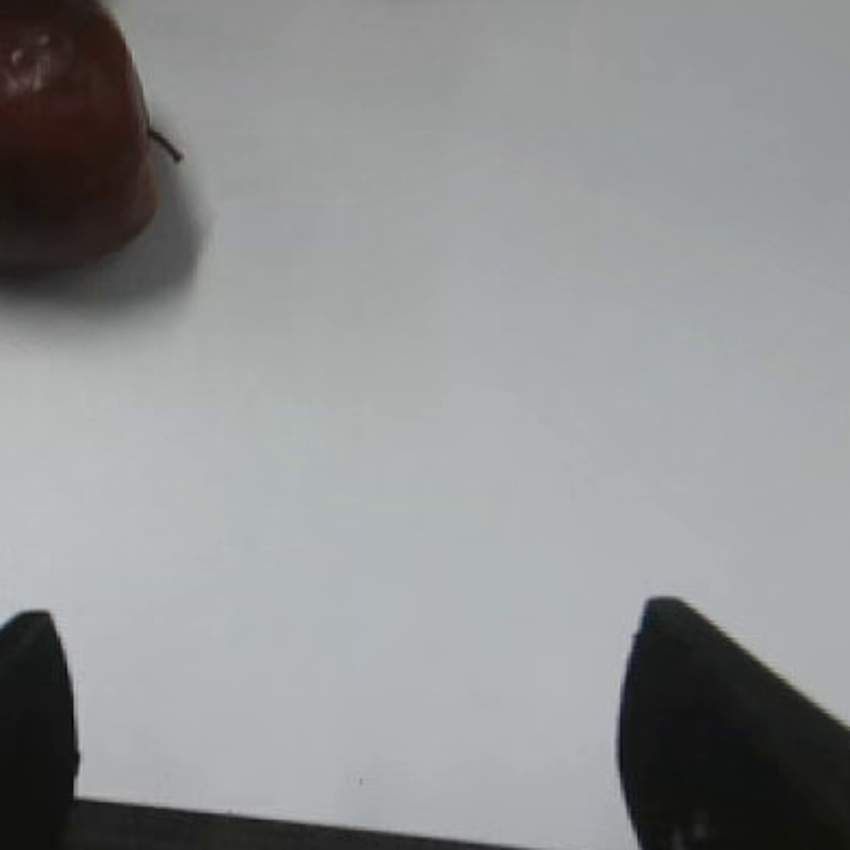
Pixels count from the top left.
Input: If the end effector should aim straight at the dark red apple near x=7, y=133, what in-plane move is needed? Report lengths in centimetres.
Output: left: 8.3; up: 4.0
Input: How far should the end effector advance along its axis to be level with the dark red apple near x=7, y=133? Report lengths in centimetres. Digits only.
Output: 17.9
